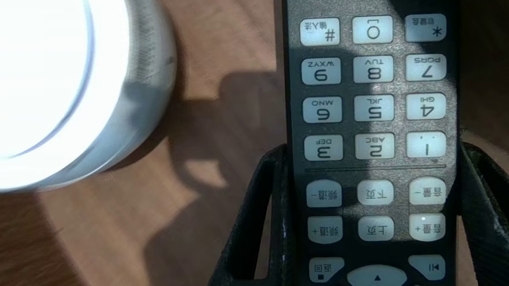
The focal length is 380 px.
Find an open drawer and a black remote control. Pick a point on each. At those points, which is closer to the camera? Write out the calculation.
Open drawer: at (214, 219), depth ≈ 16.7 cm
Black remote control: at (373, 62), depth ≈ 9.9 cm
Compare the depths: 9.9 < 16.7
Closer to the camera: black remote control
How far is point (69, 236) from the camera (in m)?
0.165
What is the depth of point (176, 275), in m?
0.167
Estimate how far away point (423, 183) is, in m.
0.101
